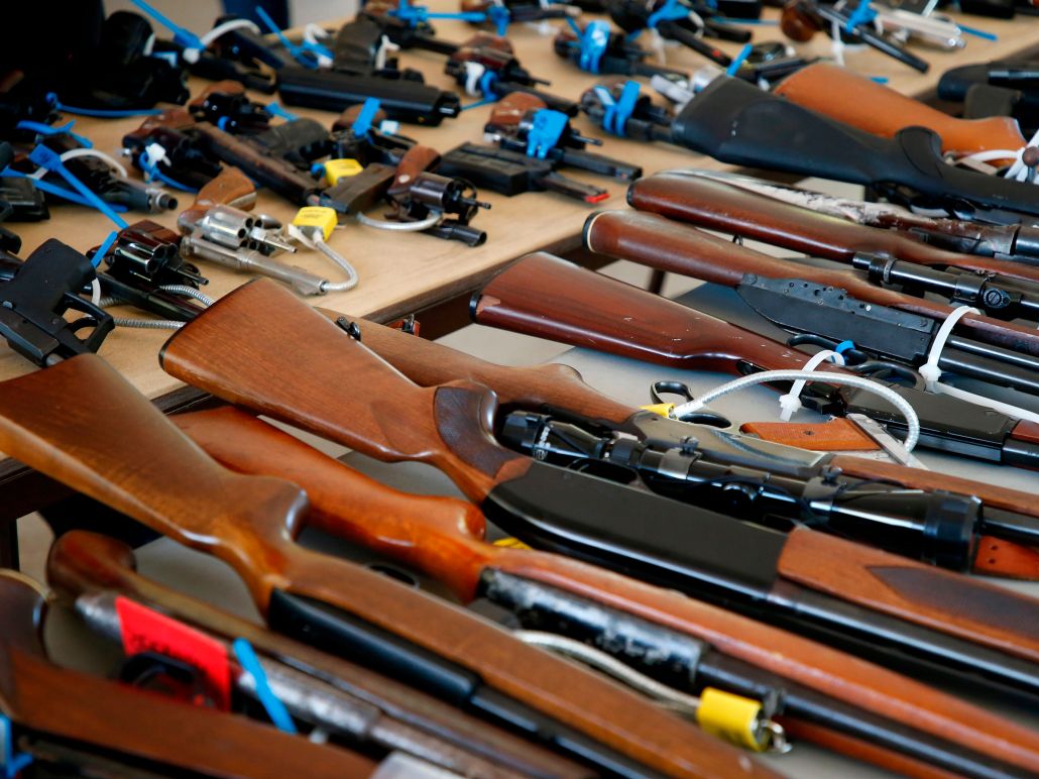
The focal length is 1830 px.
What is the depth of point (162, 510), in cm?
147.2
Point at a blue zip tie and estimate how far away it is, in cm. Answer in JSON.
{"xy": [73, 181], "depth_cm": 223.4}
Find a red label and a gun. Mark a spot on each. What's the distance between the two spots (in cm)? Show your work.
Red label: pixel (176, 646), depth ≈ 137.5 cm
Gun: pixel (596, 597), depth ≈ 142.9 cm
Difference across the image ≈ 31.7 cm
Depth difference = 142.9 − 137.5 = 5.4 cm
Distance = √(difference across the image² + depth difference²) = √(31.7² + 5.4²) = 32.2 cm
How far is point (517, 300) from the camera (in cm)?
192.9
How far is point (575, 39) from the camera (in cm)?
298.9
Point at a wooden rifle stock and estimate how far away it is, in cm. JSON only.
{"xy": [693, 618], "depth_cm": 141.0}
